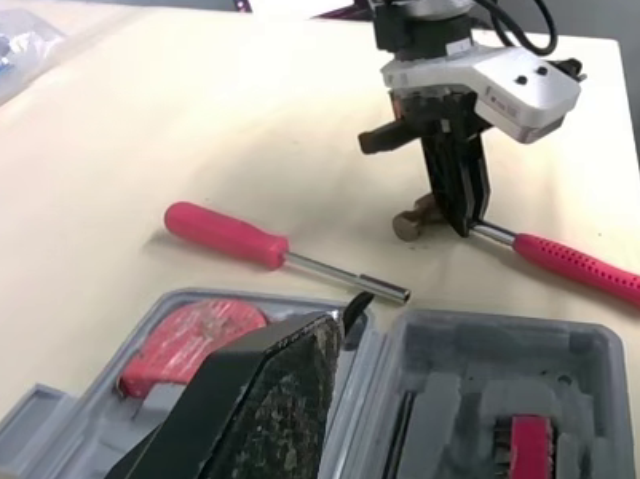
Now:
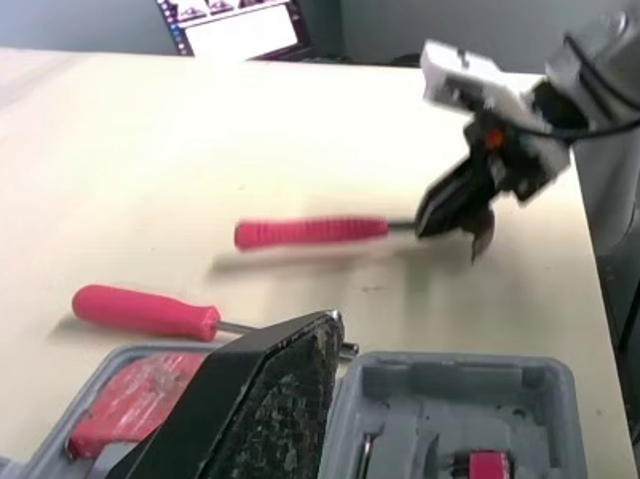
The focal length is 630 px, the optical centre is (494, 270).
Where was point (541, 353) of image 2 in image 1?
[590, 319]
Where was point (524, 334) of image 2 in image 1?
[572, 300]
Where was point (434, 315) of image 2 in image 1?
[482, 276]
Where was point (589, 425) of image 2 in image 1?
[637, 395]
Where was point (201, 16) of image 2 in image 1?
out of view
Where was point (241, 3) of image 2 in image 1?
out of view
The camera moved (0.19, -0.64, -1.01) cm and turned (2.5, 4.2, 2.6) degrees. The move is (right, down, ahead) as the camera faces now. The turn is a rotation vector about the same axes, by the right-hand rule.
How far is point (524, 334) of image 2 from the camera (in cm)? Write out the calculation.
In image 1: (572, 300)
Lens distortion: small
With the camera's turn undone = (572, 300) rotated by (-2.5, -4.2, -2.6) degrees = (528, 325)
Shift in y = 325 - 334 = -9 px, too small to triangulate
Depth by eye ≈ 37.4 cm
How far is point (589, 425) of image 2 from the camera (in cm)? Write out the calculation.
In image 1: (637, 395)
Lens distortion: small
With the camera's turn undone = (637, 395) rotated by (-2.5, -4.2, -2.6) degrees = (596, 416)
Shift in y = 416 - 425 = -9 px, too small to triangulate
Depth by eye ≈ 31.6 cm
